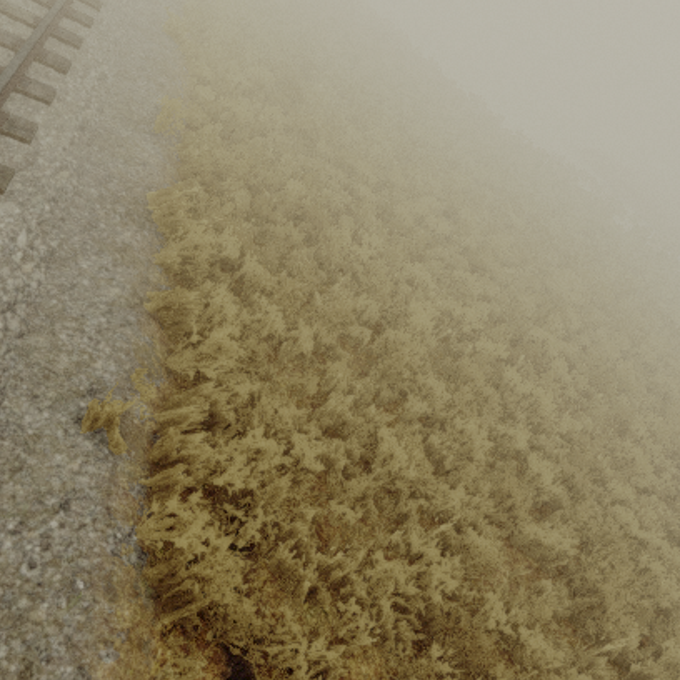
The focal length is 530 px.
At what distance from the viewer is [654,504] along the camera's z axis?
865cm

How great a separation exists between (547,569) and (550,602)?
2.28 feet

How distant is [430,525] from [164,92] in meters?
8.16

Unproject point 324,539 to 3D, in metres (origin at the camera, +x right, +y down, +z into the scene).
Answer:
(-0.16, 1.93, 5.23)

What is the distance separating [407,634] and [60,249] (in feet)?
15.9

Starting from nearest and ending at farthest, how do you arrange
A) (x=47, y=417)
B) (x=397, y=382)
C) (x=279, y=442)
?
1. (x=47, y=417)
2. (x=279, y=442)
3. (x=397, y=382)

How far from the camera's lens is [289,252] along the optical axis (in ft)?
27.7

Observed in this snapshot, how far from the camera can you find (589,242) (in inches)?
767

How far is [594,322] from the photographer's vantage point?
13.1 metres

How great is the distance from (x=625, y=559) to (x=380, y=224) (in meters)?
6.81

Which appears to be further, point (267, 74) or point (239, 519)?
point (267, 74)

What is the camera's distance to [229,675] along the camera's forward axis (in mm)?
3984

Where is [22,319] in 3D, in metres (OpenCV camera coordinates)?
(-2.65, -0.18, 4.41)

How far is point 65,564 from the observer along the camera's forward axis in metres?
3.40

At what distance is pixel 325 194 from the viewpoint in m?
10.3

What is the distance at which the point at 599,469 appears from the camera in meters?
8.55

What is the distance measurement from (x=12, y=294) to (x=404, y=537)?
428 centimetres

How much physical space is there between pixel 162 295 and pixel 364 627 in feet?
11.8

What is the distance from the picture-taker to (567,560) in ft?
20.6

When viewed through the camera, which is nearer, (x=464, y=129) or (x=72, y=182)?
(x=72, y=182)

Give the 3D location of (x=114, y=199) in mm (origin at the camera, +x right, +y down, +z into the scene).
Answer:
(-2669, -1670, 6244)

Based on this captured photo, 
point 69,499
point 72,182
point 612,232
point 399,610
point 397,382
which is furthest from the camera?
point 612,232

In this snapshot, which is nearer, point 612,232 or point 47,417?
point 47,417
